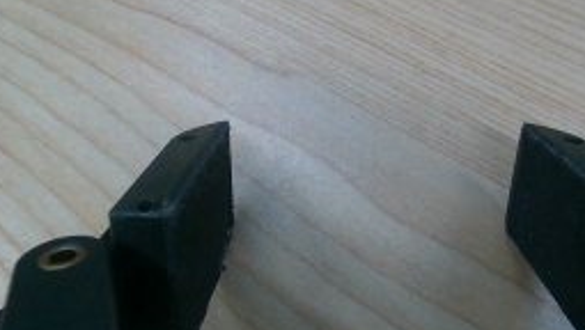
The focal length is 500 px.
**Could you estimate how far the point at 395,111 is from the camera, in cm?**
11.9 cm

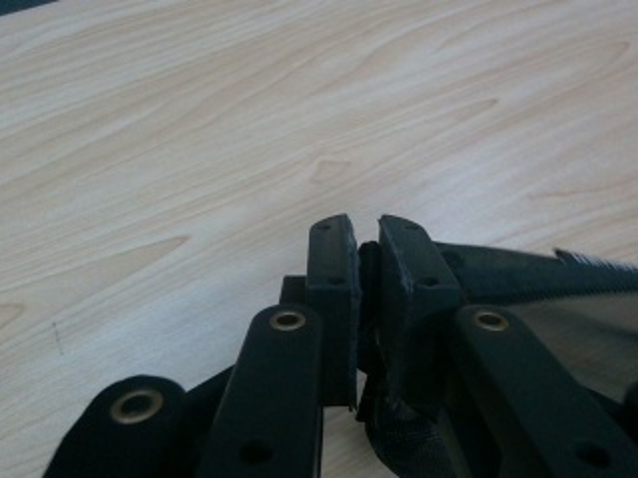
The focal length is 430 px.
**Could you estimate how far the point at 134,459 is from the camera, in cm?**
5.1 cm

